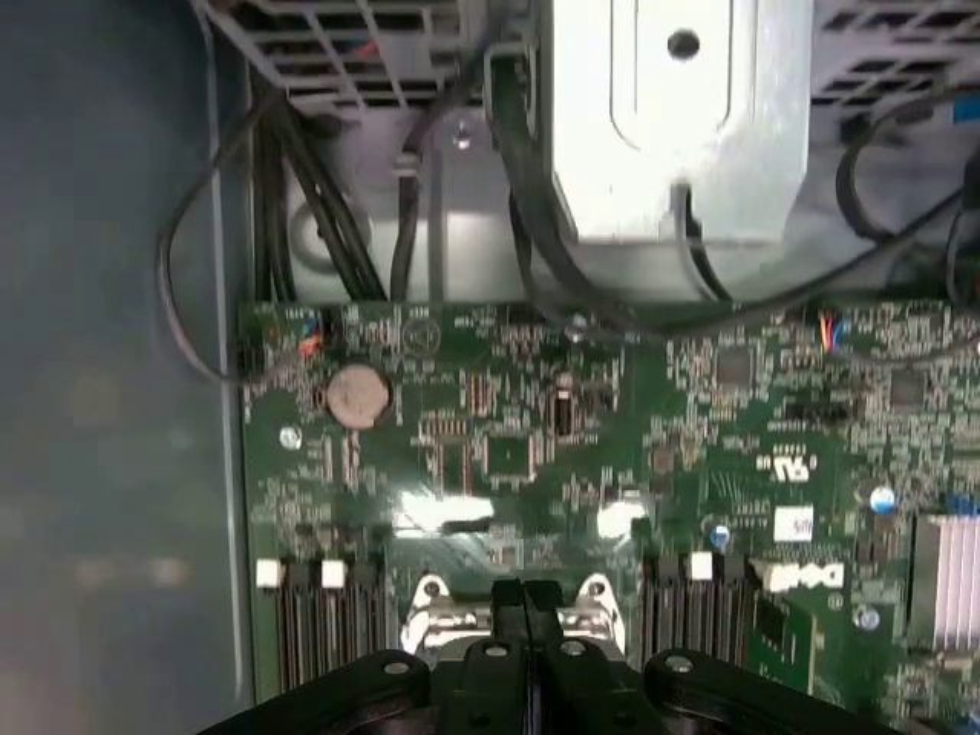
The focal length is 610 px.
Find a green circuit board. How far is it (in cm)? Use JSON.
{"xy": [529, 450], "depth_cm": 20.2}
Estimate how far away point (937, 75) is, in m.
0.170
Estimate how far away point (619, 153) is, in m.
0.113
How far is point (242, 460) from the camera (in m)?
0.203
